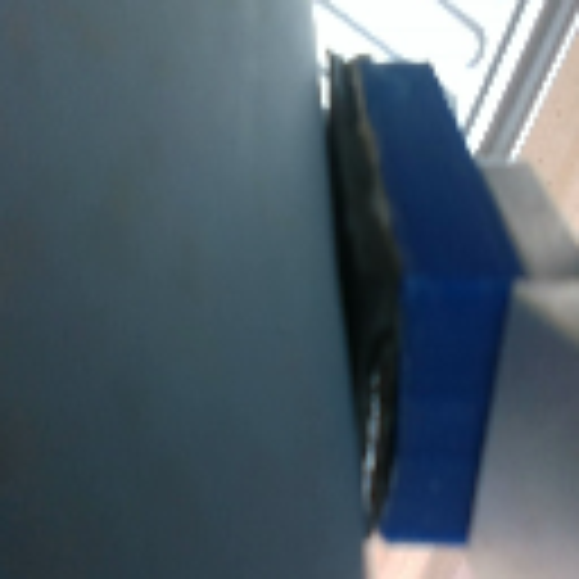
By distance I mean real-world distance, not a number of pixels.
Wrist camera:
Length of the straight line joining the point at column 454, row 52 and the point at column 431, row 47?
Close to 1.4 cm.

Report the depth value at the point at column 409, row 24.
31.6 cm or so.

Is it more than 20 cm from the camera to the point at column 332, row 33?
Yes

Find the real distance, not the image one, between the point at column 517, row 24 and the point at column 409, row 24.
The distance is about 6.5 cm.

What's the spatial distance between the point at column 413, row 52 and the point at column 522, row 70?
About 7.0 cm.

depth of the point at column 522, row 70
Maybe 33.8 cm.

